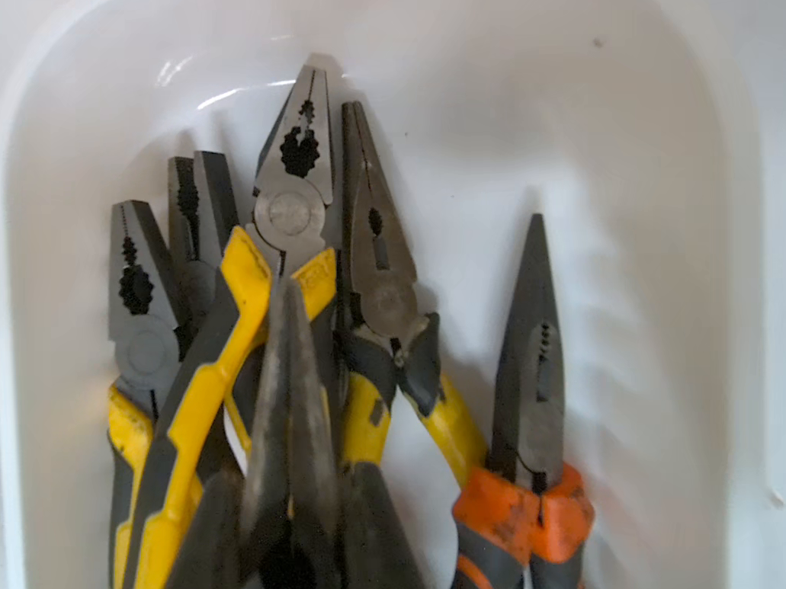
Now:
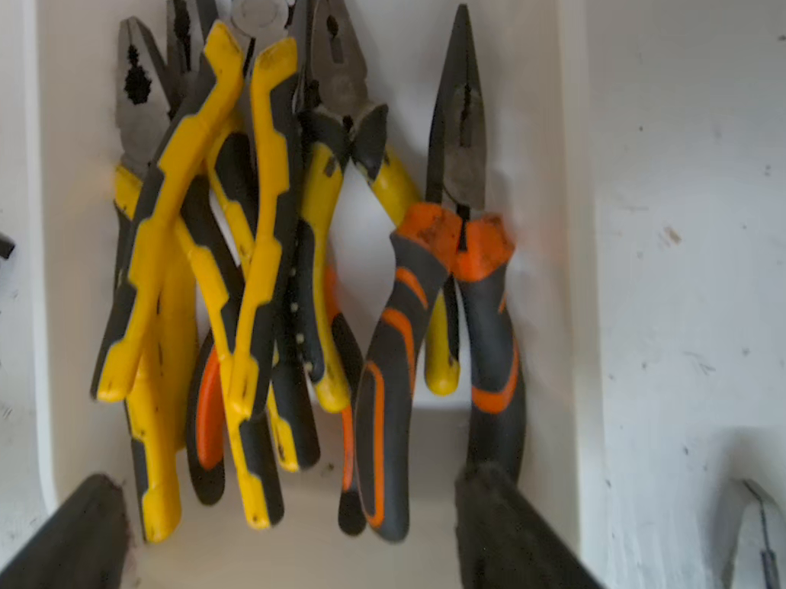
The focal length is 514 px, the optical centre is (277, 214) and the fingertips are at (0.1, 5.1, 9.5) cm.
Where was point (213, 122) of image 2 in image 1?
[235, 366]
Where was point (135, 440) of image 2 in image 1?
out of view
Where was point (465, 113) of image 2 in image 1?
[542, 358]
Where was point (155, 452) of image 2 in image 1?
out of view
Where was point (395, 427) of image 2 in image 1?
out of view
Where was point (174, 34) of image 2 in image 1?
[179, 210]
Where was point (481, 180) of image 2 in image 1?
[558, 431]
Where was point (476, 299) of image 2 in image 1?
[550, 578]
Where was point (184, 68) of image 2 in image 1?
[190, 254]
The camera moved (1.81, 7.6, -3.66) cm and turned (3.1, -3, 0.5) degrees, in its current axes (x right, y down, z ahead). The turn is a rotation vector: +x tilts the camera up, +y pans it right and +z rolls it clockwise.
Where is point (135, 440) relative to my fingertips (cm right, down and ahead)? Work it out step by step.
Match in image 1: out of view, so can't triangulate
Estimated depth ≈ 17.8 cm
Right of the camera ≈ -4.9 cm
Down from the camera ≈ 7.3 cm
From the fingertips = (right, down, depth) - fingertips = (-4.9, 7.3, 17.8) - (0.1, 5.1, 9.5) = (-5.0, 2.2, 8.3) cm
Between the fingers? no
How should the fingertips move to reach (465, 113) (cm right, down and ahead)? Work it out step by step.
Match in image 1: (542, 358)
Lens distortion: small
Corrected for the turn = (542, 358) rotated by (-3.1, 3, -0.5) degrees = (583, 391)
Shift in y = 391 - 113 = 278 px
Pixels from centre = 391 - 214 = 177 px
Depth = (focal length × move down - pixels from centre × move ahead) / shift = (514 × 7.6 - 177 × (-3.66)) / 278 = (3906.4 - (-647.82)) / 278 = 4554.22 / 278 = 16.4 cm
Right of the camera ≈ 6.0 cm
Down from the camera ≈ -3.0 cm
From the fingertips = (right, down, depth) - fingertips = (6.0, -3.0, 16.4) - (0.1, 5.1, 9.5) = (5.9, -8.1, 6.9) cm
Between the fingers? no
